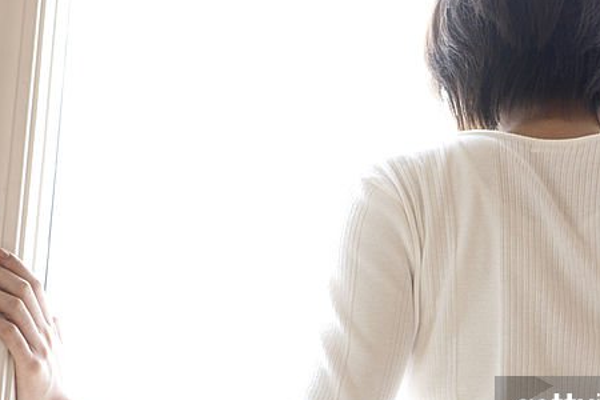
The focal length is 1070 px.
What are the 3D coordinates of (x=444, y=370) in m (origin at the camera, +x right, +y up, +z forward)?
(0.13, -0.15, 0.95)

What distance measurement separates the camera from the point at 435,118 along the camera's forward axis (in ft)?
4.50

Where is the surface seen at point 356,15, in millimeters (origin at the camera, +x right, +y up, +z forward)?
(74, 239, 1405)

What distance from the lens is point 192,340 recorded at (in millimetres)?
1282

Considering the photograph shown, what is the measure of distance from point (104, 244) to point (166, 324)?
126 millimetres

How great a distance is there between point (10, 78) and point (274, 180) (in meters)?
0.33

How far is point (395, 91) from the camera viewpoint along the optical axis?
4.51 feet

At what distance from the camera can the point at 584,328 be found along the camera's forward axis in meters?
0.91

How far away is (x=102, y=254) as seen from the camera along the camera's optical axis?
4.32 feet

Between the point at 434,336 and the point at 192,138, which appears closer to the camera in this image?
the point at 434,336

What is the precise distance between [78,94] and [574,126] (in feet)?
2.04

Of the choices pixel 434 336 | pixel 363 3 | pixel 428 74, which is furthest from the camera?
pixel 363 3

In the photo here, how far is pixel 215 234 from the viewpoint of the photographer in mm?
1322

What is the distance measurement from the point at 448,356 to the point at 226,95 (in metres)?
0.55

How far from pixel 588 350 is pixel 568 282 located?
0.07 m

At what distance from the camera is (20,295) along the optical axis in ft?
3.74

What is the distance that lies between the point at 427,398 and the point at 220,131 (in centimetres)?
52

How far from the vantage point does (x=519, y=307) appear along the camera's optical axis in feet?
3.04

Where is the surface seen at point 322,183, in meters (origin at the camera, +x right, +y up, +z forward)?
(0.03, 0.02, 1.34)

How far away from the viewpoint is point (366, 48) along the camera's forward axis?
139 cm

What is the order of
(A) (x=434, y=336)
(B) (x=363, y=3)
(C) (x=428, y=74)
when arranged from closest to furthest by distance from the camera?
1. (A) (x=434, y=336)
2. (C) (x=428, y=74)
3. (B) (x=363, y=3)

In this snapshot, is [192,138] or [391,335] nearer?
[391,335]

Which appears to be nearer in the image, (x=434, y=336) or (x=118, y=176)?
(x=434, y=336)
